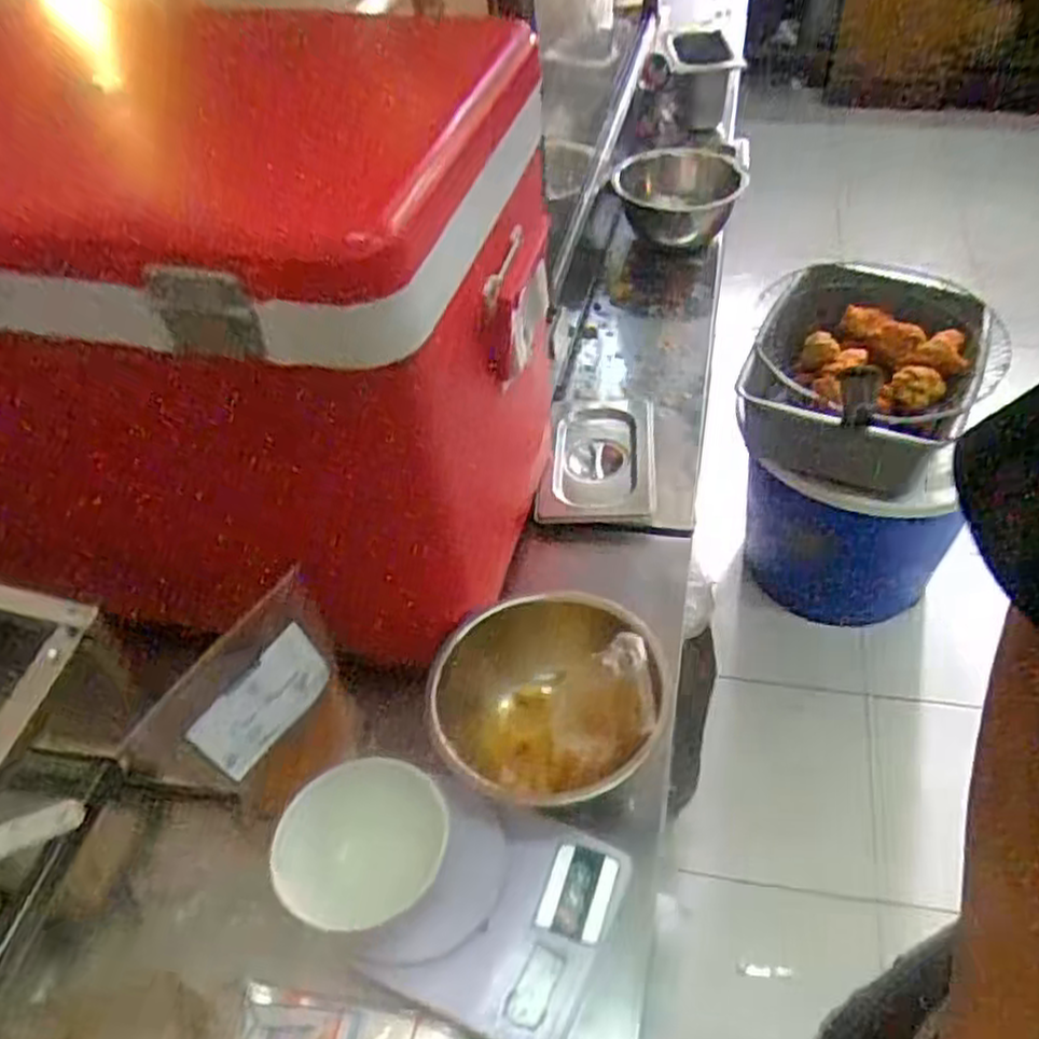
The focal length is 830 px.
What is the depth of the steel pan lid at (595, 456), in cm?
82.3
